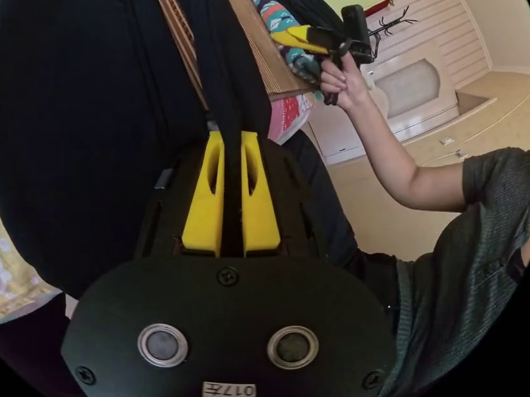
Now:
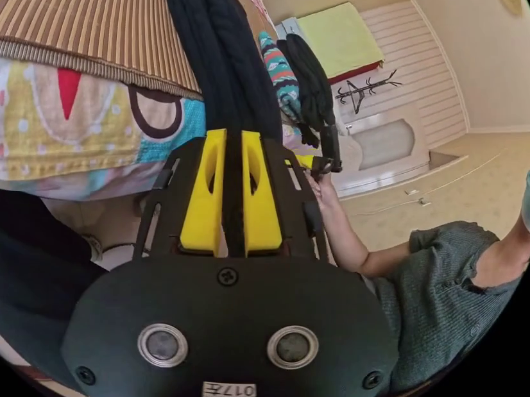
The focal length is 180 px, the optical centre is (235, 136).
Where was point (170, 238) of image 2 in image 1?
on the gripper
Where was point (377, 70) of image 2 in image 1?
[389, 9]
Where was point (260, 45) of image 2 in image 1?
[253, 2]
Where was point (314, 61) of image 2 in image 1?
[324, 8]
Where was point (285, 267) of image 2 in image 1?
on the gripper
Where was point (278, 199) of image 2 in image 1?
on the gripper
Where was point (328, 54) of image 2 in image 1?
out of view
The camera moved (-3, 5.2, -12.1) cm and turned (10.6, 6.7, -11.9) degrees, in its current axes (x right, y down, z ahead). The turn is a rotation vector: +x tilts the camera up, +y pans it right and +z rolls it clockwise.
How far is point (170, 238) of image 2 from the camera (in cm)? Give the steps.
In image 1: it moves with the camera, so can't triangulate
Depth ≈ 6.0 cm
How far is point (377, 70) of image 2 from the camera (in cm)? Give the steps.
In image 1: (389, 9)
Lens distortion: too large to triangulate
Depth ≈ 192.4 cm
